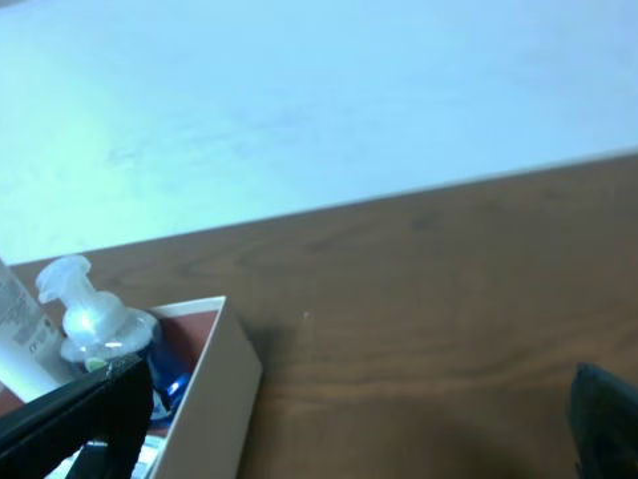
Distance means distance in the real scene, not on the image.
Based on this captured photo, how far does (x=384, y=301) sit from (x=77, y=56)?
0.500 m

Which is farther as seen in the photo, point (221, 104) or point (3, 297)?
point (221, 104)

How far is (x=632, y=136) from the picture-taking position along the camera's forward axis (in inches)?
20.39

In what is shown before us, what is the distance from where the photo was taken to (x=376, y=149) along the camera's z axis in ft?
1.915

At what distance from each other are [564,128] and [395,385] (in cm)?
40.1

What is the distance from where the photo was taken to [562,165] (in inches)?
22.02

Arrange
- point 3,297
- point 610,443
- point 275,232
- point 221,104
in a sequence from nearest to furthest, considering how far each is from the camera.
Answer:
point 610,443, point 3,297, point 221,104, point 275,232

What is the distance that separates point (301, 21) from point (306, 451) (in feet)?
1.495

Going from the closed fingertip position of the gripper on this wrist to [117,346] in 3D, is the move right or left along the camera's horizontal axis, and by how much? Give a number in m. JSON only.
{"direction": "left", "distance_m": 0.158}

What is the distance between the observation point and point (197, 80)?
0.569 meters

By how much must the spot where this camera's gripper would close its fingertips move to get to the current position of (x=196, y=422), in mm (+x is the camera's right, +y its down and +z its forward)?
(-88, 87, 198)

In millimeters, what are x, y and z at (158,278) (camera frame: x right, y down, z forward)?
(-219, 54, 616)

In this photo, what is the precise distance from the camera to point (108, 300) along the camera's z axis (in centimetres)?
34.5

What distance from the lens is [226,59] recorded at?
0.549 m

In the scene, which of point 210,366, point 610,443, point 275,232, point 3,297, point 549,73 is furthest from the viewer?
point 275,232

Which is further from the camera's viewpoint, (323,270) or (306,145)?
(306,145)

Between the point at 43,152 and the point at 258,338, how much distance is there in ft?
1.525

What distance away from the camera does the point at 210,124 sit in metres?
0.600

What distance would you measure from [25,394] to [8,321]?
0.064 metres

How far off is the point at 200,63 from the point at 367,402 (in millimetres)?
453

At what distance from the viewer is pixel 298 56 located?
1.746 feet

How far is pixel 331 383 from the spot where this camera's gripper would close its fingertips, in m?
0.297

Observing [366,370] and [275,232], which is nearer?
[366,370]

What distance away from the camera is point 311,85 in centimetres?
54.9

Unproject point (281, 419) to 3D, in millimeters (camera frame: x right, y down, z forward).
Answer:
(-30, 149, 360)

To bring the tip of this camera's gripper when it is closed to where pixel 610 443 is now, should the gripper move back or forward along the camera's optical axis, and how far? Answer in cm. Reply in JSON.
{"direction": "back", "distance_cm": 1.8}

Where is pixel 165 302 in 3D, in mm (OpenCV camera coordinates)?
(-191, 79, 558)
